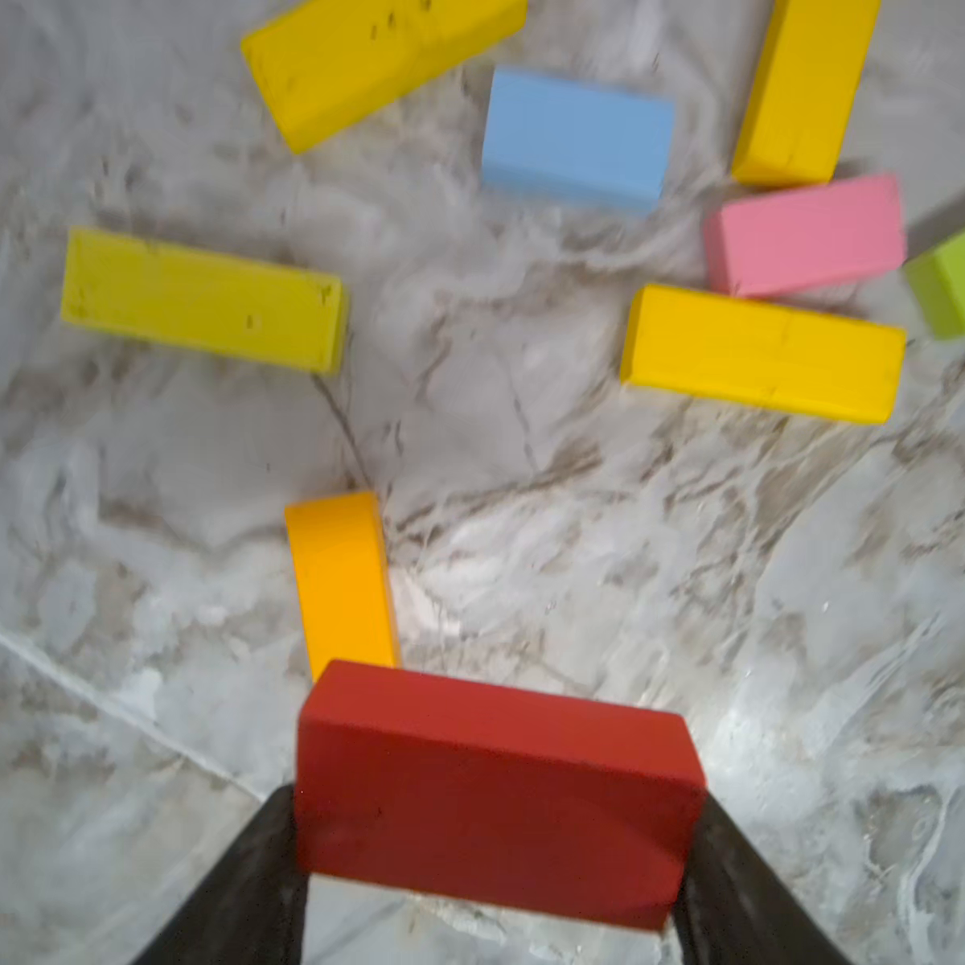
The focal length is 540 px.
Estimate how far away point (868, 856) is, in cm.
21.3
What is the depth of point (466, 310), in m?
0.20
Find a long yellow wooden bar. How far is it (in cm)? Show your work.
Position in the image: (760, 352)
Edge pixels: (628, 331), (900, 377)
Size in the image = sqrt((900 - 628)^2 + (377 - 331)^2) = 276 px
Physical size: about 9.6 cm
Depth = focal length * physical size / size in the image = 540 * 9.6 / 276 = 18.8 cm
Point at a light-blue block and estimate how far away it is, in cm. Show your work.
Position in the image: (579, 136)
Edge pixels: (487, 125), (668, 159)
Size in the image = sqrt((668 - 487)^2 + (159 - 125)^2) = 184 px
Physical size: about 6.2 cm
Depth = focal length * physical size / size in the image = 540 * 6.2 / 184 = 18.2 cm
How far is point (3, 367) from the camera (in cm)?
19.6
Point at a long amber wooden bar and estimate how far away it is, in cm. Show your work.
Position in the image: (341, 576)
Edge pixels: (298, 592), (387, 577)
Size in the image = sqrt((387 - 298)^2 + (592 - 577)^2) = 90 px
Physical size: about 3.2 cm
Depth = focal length * physical size / size in the image = 540 * 3.2 / 90 = 19.2 cm
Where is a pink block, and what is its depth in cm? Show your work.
Position in the image: (806, 236)
Edge pixels: (707, 256), (903, 220)
Size in the image = sqrt((903 - 707)^2 + (256 - 220)^2) = 199 px
Physical size: about 6.6 cm
Depth = focal length * physical size / size in the image = 540 * 6.6 / 199 = 17.9 cm
